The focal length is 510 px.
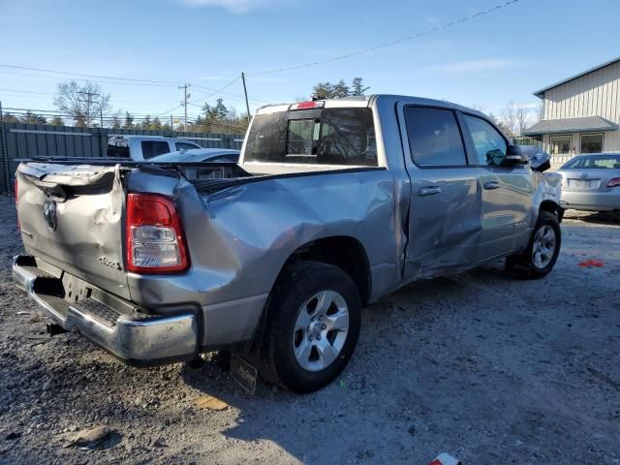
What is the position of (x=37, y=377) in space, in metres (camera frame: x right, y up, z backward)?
(-1.79, -0.95, -3.35)

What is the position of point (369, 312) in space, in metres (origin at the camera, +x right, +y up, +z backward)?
(0.56, -0.75, -4.80)

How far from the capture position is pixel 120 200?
2480mm

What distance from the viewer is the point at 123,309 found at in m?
2.63

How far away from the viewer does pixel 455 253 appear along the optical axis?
4.41 meters

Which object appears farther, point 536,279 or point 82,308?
point 536,279

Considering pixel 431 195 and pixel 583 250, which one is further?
pixel 583 250

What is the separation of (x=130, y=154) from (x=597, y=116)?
24774mm

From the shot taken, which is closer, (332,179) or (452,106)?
(332,179)

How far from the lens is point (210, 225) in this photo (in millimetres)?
2566

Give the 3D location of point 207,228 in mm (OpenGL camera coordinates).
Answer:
(-514, 22, -2559)

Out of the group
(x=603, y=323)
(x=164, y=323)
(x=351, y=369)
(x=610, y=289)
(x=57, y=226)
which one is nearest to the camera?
(x=164, y=323)

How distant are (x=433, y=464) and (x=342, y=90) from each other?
38694 mm

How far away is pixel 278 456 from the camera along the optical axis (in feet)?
8.66

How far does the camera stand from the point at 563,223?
1132 cm

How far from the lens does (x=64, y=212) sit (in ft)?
9.57

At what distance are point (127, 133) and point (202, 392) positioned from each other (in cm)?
1735

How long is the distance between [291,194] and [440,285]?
325cm

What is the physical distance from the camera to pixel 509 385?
134 inches

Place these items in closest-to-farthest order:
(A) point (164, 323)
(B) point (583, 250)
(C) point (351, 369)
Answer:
(A) point (164, 323) → (C) point (351, 369) → (B) point (583, 250)

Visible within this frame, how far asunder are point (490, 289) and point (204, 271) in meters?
3.97

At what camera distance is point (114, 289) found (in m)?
2.64

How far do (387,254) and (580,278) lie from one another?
11.8ft
